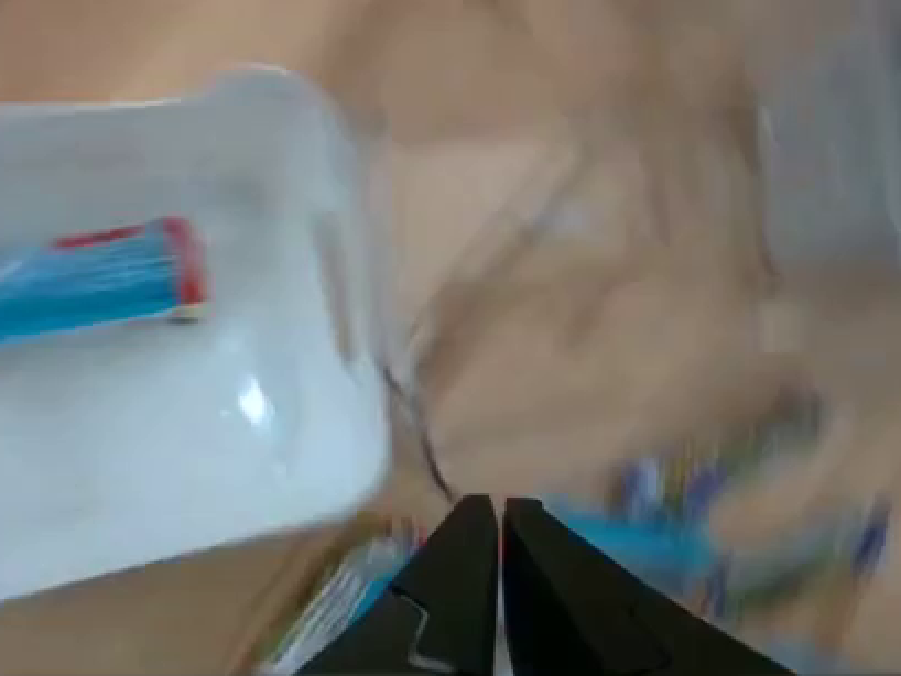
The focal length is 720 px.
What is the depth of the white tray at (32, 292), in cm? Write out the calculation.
Actual size ~ 16.5 cm
Edge pixels: (16, 109), (58, 585)
Size in pixels = sqrt((58 - 16)**2 + (585 - 109)**2) = 478 px
Depth = focal length * actual size / size in pixels = 720 * 16.5 / 478 = 24.9 cm
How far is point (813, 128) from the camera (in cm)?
34.8
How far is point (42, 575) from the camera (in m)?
0.262
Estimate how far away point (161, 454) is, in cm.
27.6
